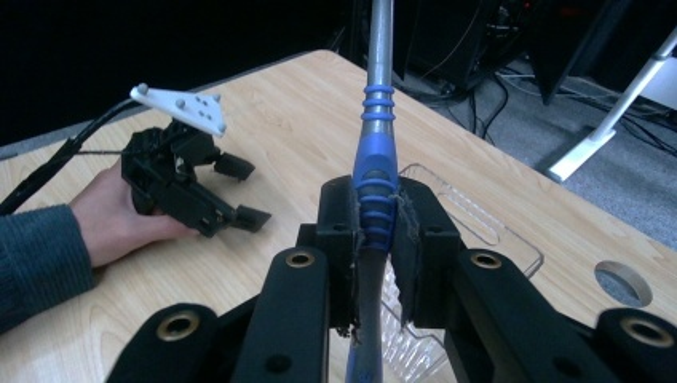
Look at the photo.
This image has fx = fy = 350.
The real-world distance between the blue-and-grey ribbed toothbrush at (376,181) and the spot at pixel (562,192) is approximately 0.418m.
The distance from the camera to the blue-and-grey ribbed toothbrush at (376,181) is 0.097m.
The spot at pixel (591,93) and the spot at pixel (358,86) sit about 1.826m from each other.
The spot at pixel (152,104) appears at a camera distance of 0.239m.
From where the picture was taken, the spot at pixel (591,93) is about 1.797m away.
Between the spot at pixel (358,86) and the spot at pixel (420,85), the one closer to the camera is the spot at pixel (358,86).
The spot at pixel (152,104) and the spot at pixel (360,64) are 1.458m apart.
